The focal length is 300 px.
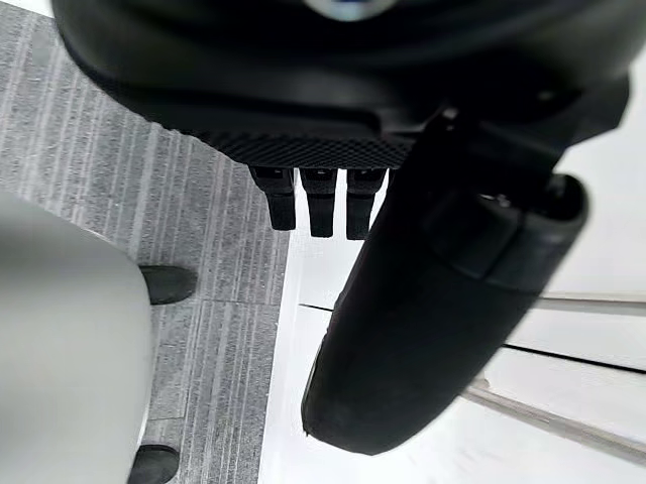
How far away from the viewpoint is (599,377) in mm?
157

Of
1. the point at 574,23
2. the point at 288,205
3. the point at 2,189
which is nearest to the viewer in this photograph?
the point at 574,23

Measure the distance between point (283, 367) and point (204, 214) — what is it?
13.05 inches

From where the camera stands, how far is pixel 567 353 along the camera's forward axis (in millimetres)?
171

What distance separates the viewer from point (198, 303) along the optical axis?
1.873ft

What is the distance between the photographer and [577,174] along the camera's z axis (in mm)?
181

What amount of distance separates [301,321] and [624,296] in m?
0.443

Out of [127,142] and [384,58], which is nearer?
[384,58]

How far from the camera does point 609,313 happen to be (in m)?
0.158

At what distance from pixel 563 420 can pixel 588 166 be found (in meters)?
0.146

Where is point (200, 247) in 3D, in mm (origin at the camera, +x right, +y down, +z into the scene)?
(-263, -18, 578)

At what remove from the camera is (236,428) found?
23.11 inches

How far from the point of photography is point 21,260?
6.73 inches

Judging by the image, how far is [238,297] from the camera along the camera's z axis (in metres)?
0.604

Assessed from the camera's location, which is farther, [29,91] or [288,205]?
[29,91]

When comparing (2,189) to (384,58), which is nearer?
(384,58)

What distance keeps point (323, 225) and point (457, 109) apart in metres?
0.120

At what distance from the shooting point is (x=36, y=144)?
0.478 metres

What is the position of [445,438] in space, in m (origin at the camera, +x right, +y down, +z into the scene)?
(0.083, 0.140, 0.233)

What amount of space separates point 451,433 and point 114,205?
59.6 centimetres

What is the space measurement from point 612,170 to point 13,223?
35.0cm

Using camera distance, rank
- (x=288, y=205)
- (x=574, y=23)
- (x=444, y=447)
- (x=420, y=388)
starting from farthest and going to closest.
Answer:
(x=444, y=447)
(x=288, y=205)
(x=420, y=388)
(x=574, y=23)

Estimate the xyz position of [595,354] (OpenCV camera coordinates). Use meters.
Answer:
(0.137, 0.052, 0.160)
